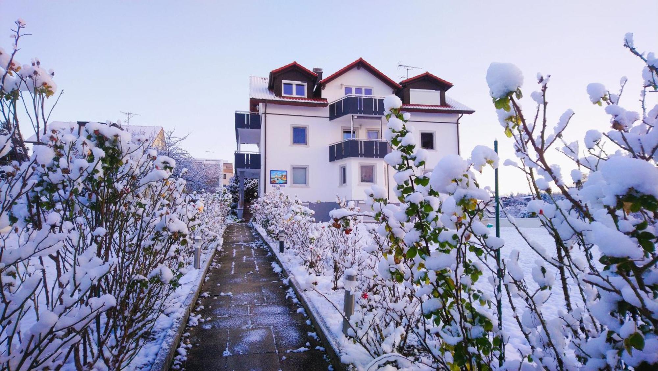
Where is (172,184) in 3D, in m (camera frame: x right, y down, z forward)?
(-1.94, -0.01, 4.11)

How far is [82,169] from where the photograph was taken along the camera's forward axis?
2.36 metres

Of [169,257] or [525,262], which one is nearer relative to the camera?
[169,257]

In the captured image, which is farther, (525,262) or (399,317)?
(525,262)

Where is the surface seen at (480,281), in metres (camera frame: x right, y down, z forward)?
(3.23, 2.05, 7.06)

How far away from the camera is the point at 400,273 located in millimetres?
2527

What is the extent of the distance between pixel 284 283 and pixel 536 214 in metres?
5.00

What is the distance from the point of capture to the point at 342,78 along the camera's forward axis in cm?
2000

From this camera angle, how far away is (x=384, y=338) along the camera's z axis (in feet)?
9.79

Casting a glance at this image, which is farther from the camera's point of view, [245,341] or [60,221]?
[245,341]

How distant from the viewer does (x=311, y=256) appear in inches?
255

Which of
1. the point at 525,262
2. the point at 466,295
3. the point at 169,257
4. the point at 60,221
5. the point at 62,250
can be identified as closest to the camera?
the point at 60,221

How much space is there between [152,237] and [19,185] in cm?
103

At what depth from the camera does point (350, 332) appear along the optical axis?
9.63 ft

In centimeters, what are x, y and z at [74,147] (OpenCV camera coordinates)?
(-227, -34, 295)

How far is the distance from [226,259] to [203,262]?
4.06 ft

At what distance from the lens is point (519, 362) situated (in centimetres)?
170

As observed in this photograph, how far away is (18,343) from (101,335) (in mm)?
816

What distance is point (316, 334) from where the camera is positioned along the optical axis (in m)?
3.84

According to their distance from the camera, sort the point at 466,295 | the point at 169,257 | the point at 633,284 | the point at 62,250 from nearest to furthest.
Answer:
the point at 633,284 → the point at 62,250 → the point at 169,257 → the point at 466,295

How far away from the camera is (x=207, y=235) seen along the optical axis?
851cm

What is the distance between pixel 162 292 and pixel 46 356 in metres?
1.84

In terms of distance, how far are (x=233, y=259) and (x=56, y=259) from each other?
614 centimetres
